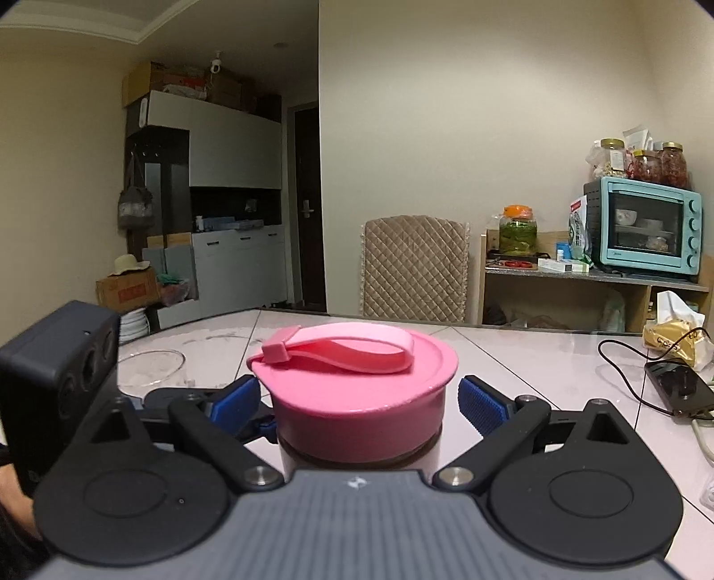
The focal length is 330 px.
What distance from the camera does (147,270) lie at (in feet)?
6.149

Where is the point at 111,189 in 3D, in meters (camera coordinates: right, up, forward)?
(-1.778, 0.800, 1.783)

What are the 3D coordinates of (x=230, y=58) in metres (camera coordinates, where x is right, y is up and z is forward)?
(-1.032, 1.950, 1.980)

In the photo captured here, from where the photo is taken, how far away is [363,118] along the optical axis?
1.343 m

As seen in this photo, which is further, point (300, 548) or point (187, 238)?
point (187, 238)

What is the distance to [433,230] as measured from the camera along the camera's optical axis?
48.07 inches

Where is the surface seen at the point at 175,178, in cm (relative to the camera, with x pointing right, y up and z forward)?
(-142.3, 95.0, 214.9)

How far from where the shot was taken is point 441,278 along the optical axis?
1226 mm

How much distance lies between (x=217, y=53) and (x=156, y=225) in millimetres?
1453

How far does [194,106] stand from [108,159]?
76.5 centimetres

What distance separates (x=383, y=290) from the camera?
1.310 m

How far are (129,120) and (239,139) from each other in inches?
39.98

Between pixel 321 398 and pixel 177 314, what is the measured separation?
2362 mm

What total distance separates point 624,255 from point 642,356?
2.173ft

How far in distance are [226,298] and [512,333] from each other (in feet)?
7.812

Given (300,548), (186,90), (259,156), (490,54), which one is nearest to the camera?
(300,548)

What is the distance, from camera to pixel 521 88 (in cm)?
103.7

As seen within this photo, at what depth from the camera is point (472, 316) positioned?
1259 mm

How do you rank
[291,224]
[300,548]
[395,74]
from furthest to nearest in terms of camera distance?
[291,224] → [395,74] → [300,548]

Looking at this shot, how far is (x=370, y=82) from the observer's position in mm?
1282

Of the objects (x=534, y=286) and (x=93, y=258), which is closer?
(x=534, y=286)

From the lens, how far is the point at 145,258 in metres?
2.295

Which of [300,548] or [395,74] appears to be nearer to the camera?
[300,548]
